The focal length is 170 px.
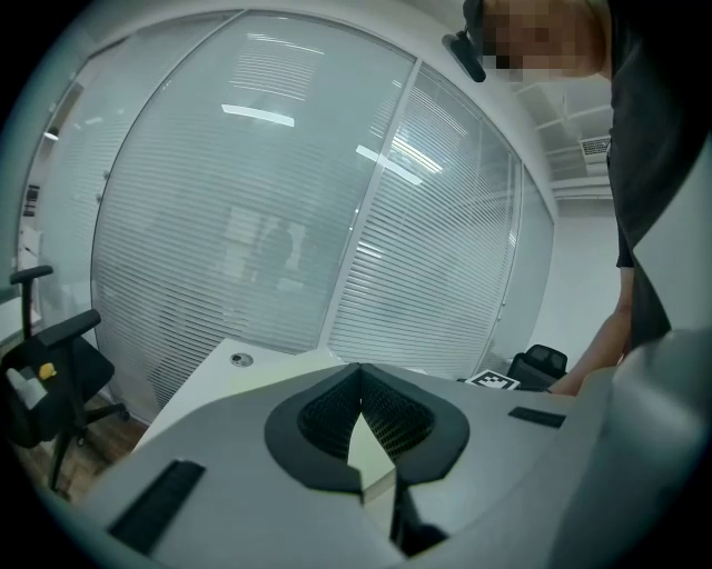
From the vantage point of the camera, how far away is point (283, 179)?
0.45 metres

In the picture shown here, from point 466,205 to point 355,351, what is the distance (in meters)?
0.84

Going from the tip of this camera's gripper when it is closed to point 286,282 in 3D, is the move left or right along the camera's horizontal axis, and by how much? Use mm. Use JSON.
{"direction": "left", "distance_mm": 230}

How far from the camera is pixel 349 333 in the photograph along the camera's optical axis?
60.1cm

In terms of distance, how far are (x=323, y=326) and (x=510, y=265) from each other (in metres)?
1.20

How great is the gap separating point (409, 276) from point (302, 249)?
16.16 inches

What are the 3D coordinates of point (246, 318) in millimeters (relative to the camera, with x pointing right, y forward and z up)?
(-355, 477, -109)

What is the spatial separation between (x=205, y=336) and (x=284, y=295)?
31.6cm

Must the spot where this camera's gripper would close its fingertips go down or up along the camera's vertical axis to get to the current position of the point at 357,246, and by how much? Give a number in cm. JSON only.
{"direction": "up", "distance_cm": 18.0}

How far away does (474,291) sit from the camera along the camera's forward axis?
787mm

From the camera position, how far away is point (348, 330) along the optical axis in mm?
598

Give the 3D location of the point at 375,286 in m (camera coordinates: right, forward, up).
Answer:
(0.067, 0.603, -0.006)

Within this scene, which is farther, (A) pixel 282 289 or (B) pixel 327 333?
(B) pixel 327 333

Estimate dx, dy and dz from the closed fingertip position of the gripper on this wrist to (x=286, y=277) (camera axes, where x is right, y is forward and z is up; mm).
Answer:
(-229, 393, 76)

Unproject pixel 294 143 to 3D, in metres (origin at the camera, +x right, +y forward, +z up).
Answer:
(-0.203, 0.431, 0.458)

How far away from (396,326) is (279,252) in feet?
1.67

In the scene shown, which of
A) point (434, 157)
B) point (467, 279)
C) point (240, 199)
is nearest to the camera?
point (240, 199)

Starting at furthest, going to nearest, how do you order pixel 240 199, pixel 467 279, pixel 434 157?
pixel 467 279 → pixel 434 157 → pixel 240 199

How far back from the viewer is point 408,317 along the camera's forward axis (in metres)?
0.67

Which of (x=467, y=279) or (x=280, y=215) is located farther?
(x=467, y=279)

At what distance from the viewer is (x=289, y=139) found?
42.3 centimetres

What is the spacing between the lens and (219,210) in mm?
400

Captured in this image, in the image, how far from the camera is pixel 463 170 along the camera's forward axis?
2.145ft

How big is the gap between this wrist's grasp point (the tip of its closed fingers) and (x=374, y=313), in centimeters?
51.5

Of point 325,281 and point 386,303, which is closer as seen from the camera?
point 325,281

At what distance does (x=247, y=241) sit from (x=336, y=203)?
30.2cm

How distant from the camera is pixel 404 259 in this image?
0.62 metres
